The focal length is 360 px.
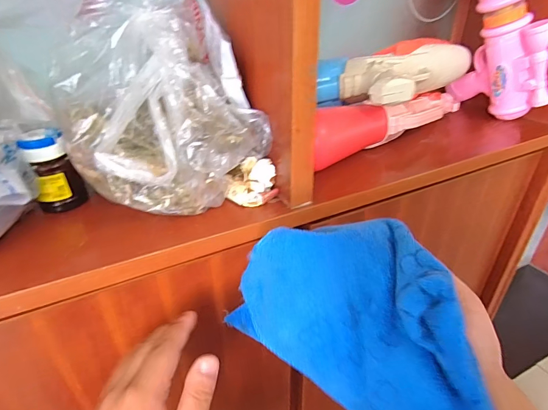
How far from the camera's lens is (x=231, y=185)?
350mm

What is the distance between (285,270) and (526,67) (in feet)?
1.475

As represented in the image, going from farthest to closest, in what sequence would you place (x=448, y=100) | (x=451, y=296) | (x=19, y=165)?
(x=448, y=100) > (x=19, y=165) > (x=451, y=296)

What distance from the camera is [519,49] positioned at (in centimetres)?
48.1

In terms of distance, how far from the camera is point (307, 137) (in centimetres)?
31.6

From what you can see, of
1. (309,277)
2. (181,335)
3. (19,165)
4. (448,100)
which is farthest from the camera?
(448,100)

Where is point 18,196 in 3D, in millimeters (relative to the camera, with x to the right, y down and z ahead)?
(-205, -6, 279)

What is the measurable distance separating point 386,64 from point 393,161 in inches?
4.71

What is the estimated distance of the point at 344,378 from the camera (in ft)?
0.828

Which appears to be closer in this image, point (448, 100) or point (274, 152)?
point (274, 152)

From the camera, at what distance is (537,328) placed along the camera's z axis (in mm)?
1409

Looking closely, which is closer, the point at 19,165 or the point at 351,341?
the point at 351,341

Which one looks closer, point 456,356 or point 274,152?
point 456,356

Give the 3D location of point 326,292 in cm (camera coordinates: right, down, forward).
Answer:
(3.6, 6.3, 24.6)

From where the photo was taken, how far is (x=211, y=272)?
34.5cm

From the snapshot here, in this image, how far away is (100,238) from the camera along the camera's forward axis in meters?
0.355

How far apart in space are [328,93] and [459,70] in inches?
8.00

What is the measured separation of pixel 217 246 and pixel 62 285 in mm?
128

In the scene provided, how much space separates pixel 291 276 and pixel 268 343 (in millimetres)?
68

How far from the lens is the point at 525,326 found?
1433 mm

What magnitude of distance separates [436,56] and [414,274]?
1.170 ft

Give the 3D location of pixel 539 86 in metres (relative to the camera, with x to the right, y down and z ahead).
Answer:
(0.341, -0.150, 0.484)

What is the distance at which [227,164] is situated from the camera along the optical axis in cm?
29.7
